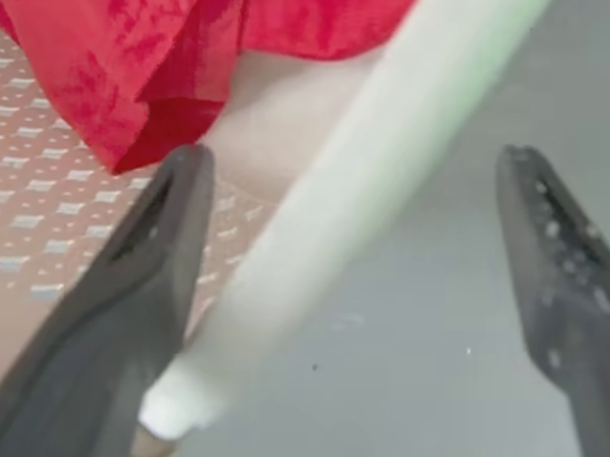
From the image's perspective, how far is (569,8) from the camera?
8.80 inches

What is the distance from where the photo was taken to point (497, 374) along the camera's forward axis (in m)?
0.254

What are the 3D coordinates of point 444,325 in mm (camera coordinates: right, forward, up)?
(49, 258, -34)

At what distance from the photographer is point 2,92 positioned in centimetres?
23.6

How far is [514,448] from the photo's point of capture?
0.256 meters

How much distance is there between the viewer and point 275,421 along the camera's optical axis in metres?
0.293

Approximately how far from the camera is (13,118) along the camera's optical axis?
9.03 inches

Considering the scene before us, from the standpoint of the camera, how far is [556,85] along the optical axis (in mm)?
229

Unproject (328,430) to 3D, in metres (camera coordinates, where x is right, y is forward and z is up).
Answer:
(0.009, 0.284, -0.075)

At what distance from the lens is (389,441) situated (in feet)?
0.901

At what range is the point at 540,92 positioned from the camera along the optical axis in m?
0.231
